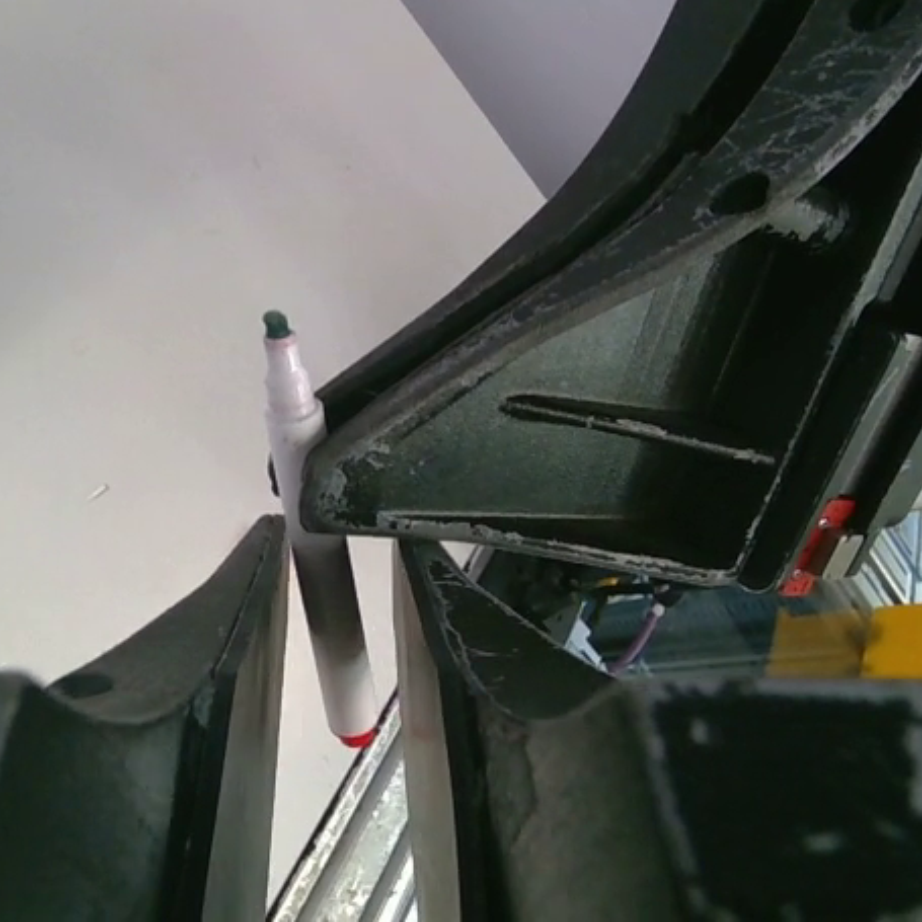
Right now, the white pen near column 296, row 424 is 3.9 cm from the gripper tips.
